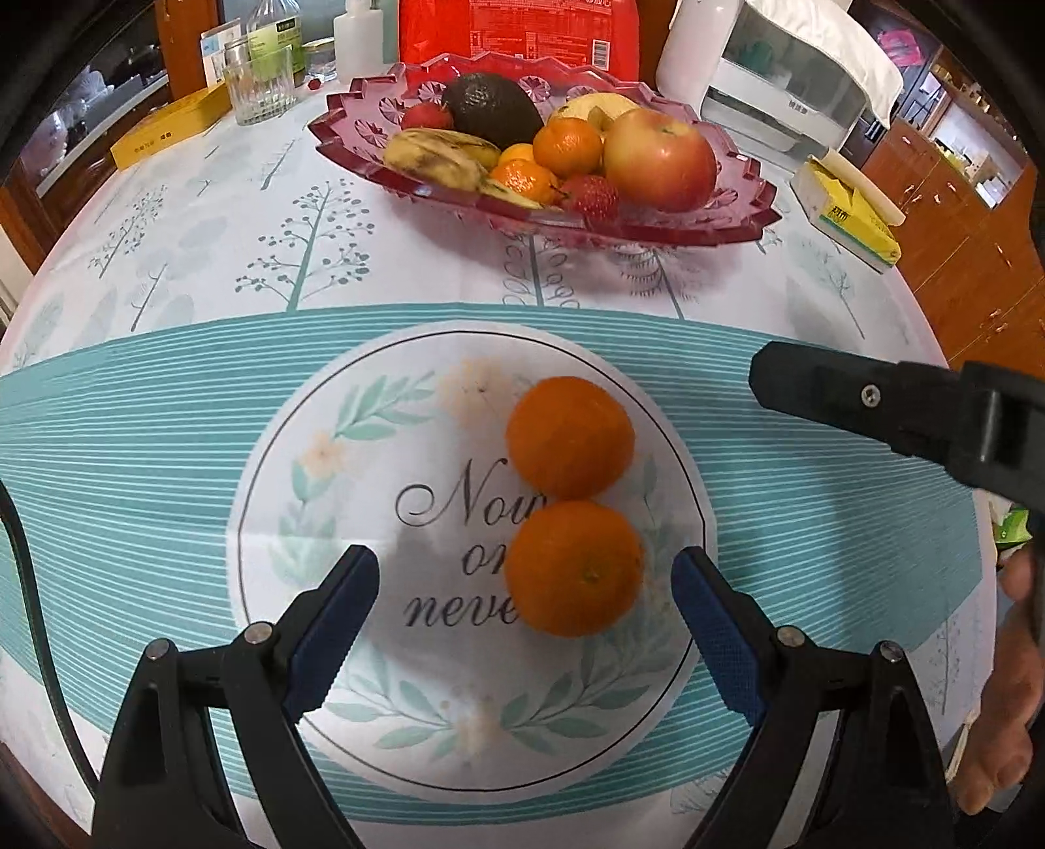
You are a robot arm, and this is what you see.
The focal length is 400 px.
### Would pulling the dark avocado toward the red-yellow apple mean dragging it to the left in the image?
no

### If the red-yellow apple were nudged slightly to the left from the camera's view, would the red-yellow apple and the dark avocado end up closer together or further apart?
closer together

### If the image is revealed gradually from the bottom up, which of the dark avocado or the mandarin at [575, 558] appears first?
the mandarin

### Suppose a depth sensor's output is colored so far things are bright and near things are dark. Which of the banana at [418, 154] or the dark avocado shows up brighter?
the dark avocado

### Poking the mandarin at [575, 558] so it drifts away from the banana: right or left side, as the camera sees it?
left

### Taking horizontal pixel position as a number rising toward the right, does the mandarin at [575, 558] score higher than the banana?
yes

